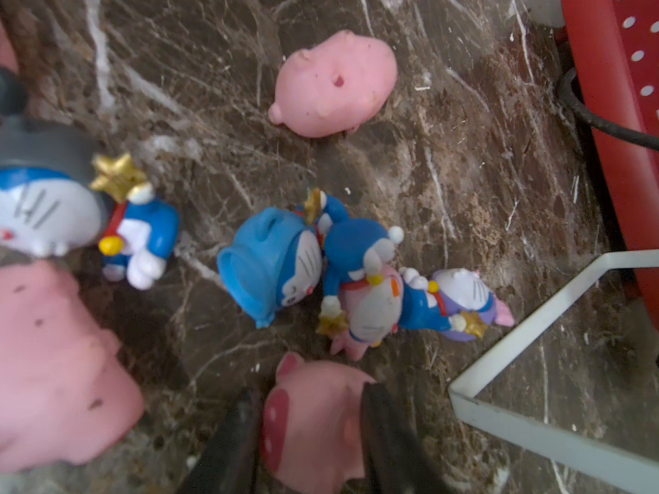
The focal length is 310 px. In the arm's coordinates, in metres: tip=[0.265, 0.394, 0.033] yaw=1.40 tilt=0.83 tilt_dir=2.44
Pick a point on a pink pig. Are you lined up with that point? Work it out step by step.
Pink pig: pixel (7, 344)
Where the gripper would land if it went straight down: (315, 400)
Gap right in the picture ≈ -0.071 m
Gap up in the picture ≈ 0.020 m
Picture right, in the arm's axes = (cos(yaw), sin(yaw)) = (cos(1.40), sin(1.40)) = (0.170, 0.985)
Picture up, in the arm's axes = (-sin(yaw), cos(yaw)) = (-0.985, 0.170)
Move = gap right × picture right + gap up × picture up = -0.071 × (0.170, 0.985) + 0.020 × (-0.985, 0.170) = (-0.032, -0.067) m
Goal = tip + move = (0.265, 0.394) + (-0.032, -0.067) = (0.233, 0.327) m
Distance to move = √((-0.032)² + (-0.067)²) = 0.074 m
Lined up (within 0.02 m)? 0.074 ≥ 0.02, so no
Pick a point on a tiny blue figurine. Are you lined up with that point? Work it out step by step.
Tiny blue figurine: pixel (50, 197)
Where the gripper would land if it went straight down: (315, 400)
Gap right in the picture ≈ -0.069 m
Gap up in the picture ≈ 0.047 m
Picture right, in the arm's axes = (cos(yaw), sin(yaw)) = (cos(1.40), sin(1.40)) = (0.170, 0.985)
Picture up, in the arm's axes = (-sin(yaw), cos(yaw)) = (-0.985, 0.170)
Move = gap right × picture right + gap up × picture up = -0.069 × (0.170, 0.985) + 0.047 × (-0.985, 0.170) = (-0.058, -0.060) m
Goal = tip + move = (0.265, 0.394) + (-0.058, -0.060) = (0.207, 0.334) m
Distance to move = √((-0.058)² + (-0.060)²) = 0.083 m
Lined up (within 0.02 m)? 0.083 ≥ 0.02, so no
